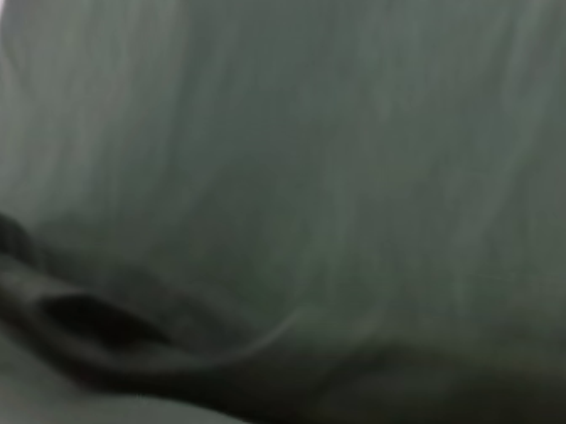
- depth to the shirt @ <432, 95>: 426 mm
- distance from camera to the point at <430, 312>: 393 mm
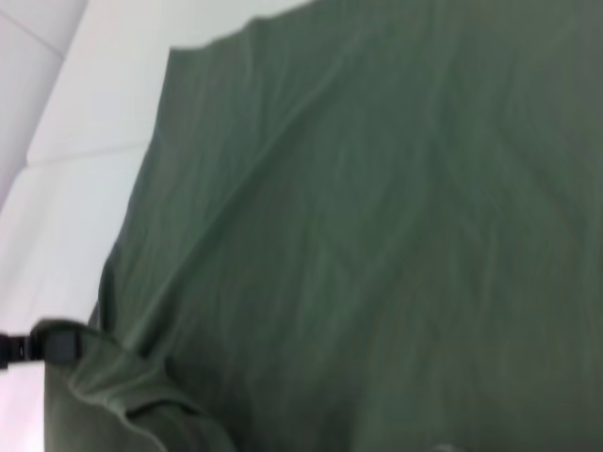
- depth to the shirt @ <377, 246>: 391 mm
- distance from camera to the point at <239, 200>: 499 mm
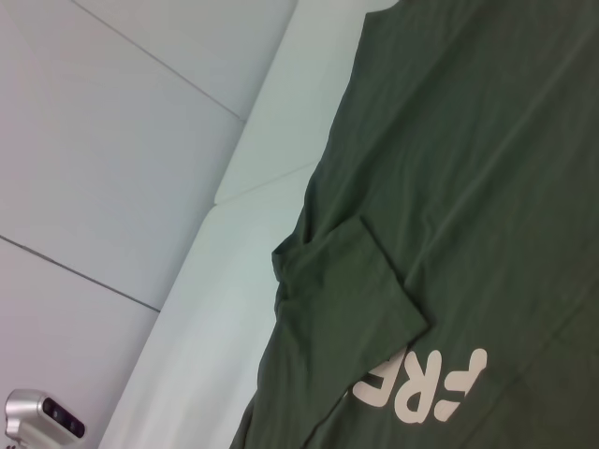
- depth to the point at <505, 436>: 312 mm
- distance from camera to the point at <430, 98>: 552 mm
